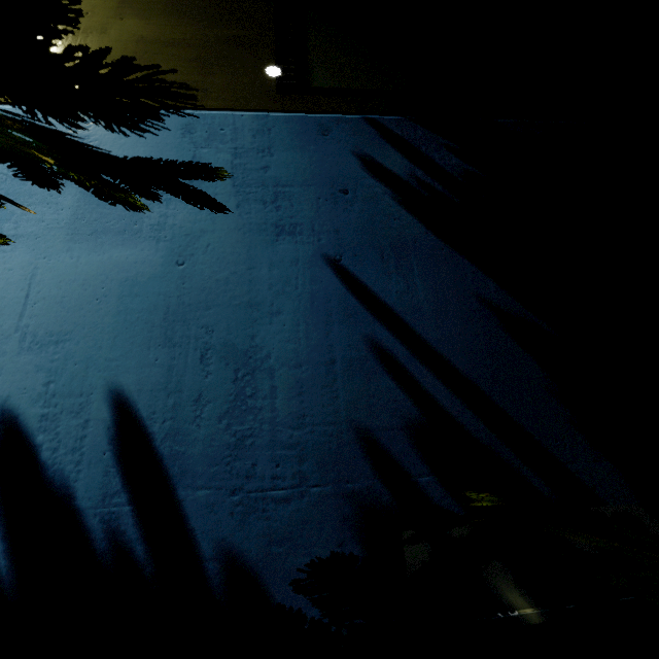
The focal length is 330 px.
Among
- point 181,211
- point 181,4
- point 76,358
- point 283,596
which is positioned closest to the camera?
point 283,596

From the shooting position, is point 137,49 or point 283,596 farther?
point 137,49

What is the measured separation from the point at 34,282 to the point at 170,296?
684 mm

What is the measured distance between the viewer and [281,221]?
194 cm

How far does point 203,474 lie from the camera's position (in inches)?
57.9

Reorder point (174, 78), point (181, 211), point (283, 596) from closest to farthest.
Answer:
1. point (283, 596)
2. point (181, 211)
3. point (174, 78)

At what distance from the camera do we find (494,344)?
1804 mm

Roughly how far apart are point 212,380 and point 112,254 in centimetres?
90

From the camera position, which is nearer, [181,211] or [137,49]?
[181,211]

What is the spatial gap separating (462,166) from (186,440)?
7.67 ft

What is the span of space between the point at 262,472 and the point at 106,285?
1.25 metres

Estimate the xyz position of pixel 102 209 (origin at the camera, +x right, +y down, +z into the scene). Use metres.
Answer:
(-1.29, -0.68, 1.87)

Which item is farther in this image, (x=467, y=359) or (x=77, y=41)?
(x=77, y=41)

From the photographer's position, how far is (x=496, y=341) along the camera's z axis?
5.94ft

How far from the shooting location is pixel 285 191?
6.63 ft

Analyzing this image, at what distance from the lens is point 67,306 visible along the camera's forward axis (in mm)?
1668

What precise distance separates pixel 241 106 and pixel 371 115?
89 centimetres

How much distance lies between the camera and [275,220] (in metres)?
1.94

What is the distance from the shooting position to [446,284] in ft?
6.24

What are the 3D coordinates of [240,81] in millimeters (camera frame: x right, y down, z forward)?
(-619, -1720, 2289)

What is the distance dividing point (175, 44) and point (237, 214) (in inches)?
60.3

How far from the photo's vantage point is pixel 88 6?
241cm

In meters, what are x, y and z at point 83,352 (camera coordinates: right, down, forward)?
(-1.19, 0.11, 1.60)
